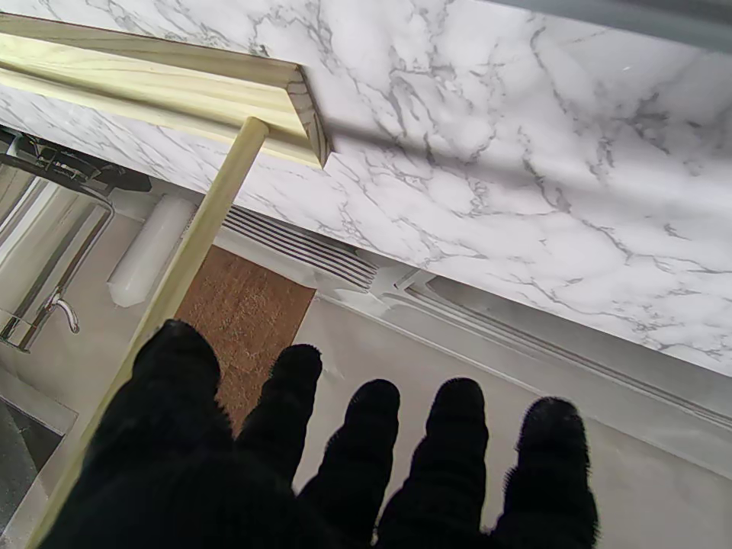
pixel column 442, row 124 camera distance (m)	0.21
point-to-point distance pixel column 159, row 171–pixel column 8, row 170 (m)	0.33
additional distance pixel column 8, row 170 beyond pixel column 269, row 218 (m)	0.09
pixel column 631, row 488 depth value (m)	0.46
pixel column 269, row 218–pixel column 631, row 488 distance (m)	0.50
farther from camera (pixel column 159, row 171 vs pixel column 671, row 312)	pixel column 159, row 171
